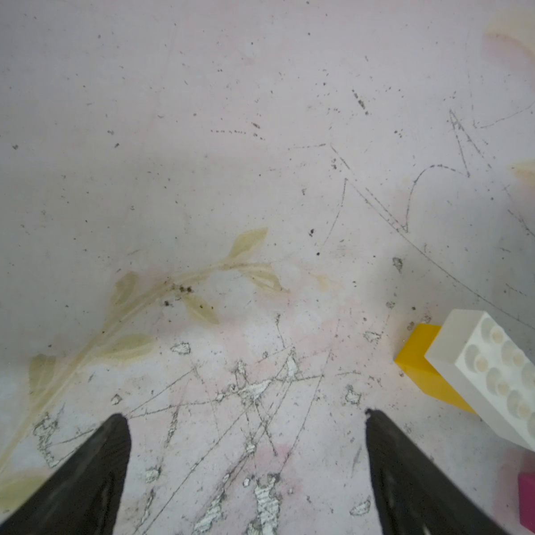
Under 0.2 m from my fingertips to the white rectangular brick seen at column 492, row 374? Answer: Yes
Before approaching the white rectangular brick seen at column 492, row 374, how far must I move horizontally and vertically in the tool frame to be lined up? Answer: Right by 0.118 m; down by 0.023 m
